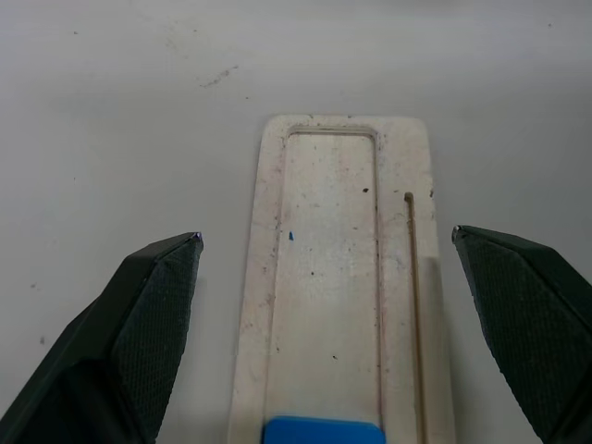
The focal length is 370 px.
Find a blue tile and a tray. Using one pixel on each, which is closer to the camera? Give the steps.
Blue tile: pixel (324, 431), depth ~ 9.2 cm
Tray: pixel (327, 278), depth ~ 11.4 cm
Comparison: 9.2 < 11.4
Answer: blue tile
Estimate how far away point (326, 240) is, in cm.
11.8
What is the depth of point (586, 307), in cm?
6.2
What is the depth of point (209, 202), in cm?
12.6
